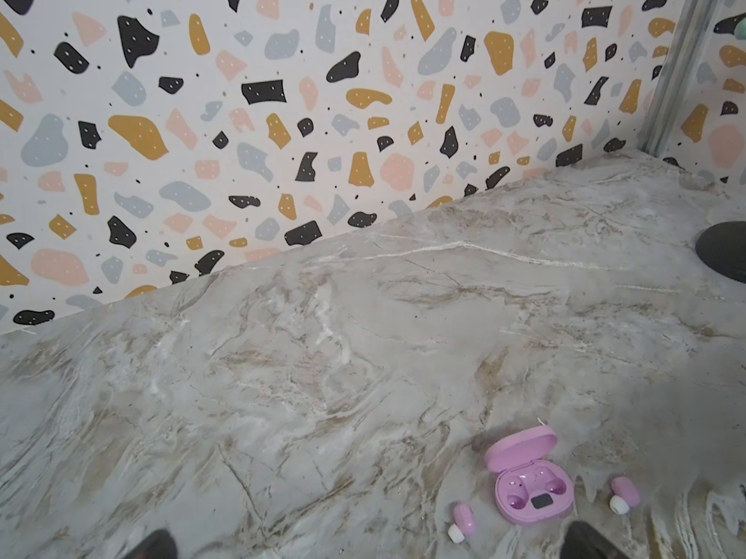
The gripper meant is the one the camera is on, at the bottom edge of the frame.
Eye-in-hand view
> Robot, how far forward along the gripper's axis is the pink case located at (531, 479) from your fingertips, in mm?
160 millimetres
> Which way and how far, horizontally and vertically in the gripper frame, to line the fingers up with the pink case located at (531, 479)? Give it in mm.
right by 131 millimetres / down by 145 millimetres
